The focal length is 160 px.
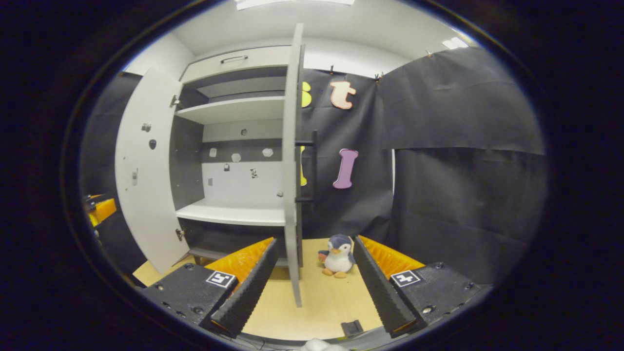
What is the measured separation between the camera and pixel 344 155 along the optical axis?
1.01 m

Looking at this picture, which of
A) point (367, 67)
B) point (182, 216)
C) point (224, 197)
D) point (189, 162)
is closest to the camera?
point (182, 216)

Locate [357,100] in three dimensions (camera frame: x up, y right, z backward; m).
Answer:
(0.642, 0.320, -0.966)

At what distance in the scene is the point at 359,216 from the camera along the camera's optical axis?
3.557ft

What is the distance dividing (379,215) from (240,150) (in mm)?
1057

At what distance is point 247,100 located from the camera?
41.5 centimetres

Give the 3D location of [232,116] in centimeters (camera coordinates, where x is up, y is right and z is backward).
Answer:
(30.8, -34.8, -56.7)

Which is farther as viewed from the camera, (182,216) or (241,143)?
(241,143)

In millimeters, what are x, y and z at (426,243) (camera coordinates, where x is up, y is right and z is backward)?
(-423, 663, -660)

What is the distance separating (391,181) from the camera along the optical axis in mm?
1070

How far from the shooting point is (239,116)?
1.874 ft

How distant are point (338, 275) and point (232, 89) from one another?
1.10m

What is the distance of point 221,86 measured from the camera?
1.610ft

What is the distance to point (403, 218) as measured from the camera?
0.84 metres

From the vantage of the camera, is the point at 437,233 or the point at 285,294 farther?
the point at 437,233

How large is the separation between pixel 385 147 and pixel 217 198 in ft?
3.59

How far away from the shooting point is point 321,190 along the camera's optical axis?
1.02 meters

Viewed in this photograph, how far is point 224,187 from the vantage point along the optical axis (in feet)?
2.25

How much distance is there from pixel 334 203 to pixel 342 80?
1.04 m

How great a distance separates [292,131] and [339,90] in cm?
101.1

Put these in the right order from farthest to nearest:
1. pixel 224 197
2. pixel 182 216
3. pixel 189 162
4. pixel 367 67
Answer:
1. pixel 367 67
2. pixel 224 197
3. pixel 189 162
4. pixel 182 216

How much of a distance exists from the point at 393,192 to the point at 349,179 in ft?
1.26

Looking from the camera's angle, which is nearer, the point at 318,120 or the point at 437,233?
the point at 437,233
